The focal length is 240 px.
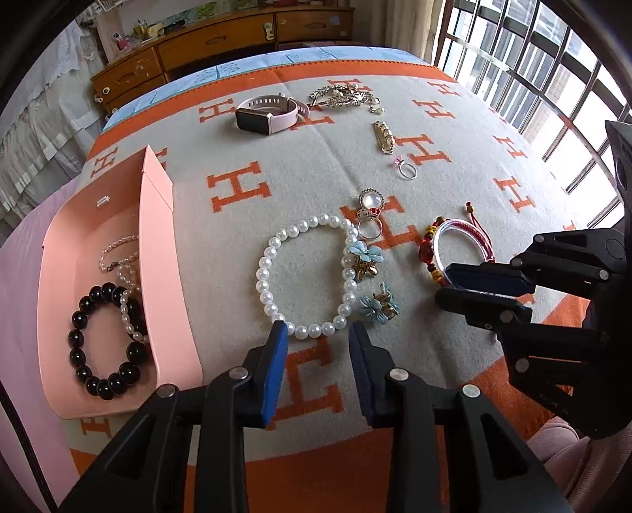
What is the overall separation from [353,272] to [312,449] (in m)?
0.106

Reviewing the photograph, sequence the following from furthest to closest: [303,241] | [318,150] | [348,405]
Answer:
[318,150] → [303,241] → [348,405]

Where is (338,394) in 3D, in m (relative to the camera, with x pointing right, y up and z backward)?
(0.013, -0.069, -0.119)

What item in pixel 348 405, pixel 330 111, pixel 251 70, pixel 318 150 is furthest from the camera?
pixel 251 70

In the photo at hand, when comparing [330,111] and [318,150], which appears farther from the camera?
[330,111]

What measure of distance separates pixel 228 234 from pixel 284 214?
42 mm

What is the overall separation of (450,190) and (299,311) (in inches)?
6.25

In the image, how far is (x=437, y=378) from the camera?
120 mm

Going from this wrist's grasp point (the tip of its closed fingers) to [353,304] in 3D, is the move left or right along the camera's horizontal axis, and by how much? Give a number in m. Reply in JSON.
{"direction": "right", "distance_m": 0.023}

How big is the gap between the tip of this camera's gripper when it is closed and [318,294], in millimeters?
22

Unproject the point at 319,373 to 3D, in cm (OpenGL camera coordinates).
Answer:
(0.3, -5.8, -12.4)

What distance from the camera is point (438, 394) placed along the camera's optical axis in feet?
0.224

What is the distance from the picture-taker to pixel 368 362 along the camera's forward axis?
3.44 inches

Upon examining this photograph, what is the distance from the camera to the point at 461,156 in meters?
0.197

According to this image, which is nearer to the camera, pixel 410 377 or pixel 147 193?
pixel 410 377

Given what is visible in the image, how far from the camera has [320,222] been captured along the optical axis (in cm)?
15.8

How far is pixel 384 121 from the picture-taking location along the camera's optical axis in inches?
8.46

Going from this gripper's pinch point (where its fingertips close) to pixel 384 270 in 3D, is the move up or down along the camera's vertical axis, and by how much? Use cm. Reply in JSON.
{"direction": "up", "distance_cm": 3.3}

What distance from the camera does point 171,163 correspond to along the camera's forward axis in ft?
0.633

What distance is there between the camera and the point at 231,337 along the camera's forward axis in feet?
0.432

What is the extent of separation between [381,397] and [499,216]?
0.194 metres

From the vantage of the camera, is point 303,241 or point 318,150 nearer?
point 303,241

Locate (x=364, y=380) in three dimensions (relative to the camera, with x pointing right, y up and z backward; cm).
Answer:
(1.8, -4.2, -8.2)

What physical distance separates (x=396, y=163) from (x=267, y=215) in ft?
0.379

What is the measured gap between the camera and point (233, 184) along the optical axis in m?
0.177

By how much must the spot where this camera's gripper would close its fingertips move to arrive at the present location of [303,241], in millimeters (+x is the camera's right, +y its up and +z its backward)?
(-7, 52, -25)

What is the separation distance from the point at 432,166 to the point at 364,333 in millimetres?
167
